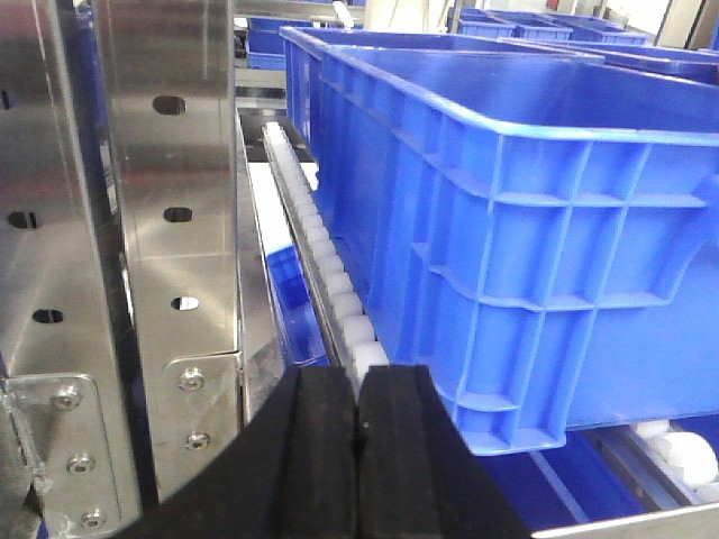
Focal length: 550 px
The distance from the camera to pixel (537, 358) is 26.7 centimeters.
The estimated distance from the white roller track located at (326, 271) to the large blue bin located at (506, 224) is 25.9 centimeters.
The depth offset of pixel (373, 327) relative to pixel (416, 120) is 8.3 centimeters.
From the lens, the large blue bin located at (506, 224) is about 23.3 centimeters away.
Checking the white roller track located at (326, 271) against pixel (188, 394), the farther from the camera turns out to be the white roller track located at (326, 271).
From pixel (416, 120) to pixel (373, 327) it is 15.0 centimeters.
The picture puts pixel (408, 465) at a depth of 8.0 centimeters.
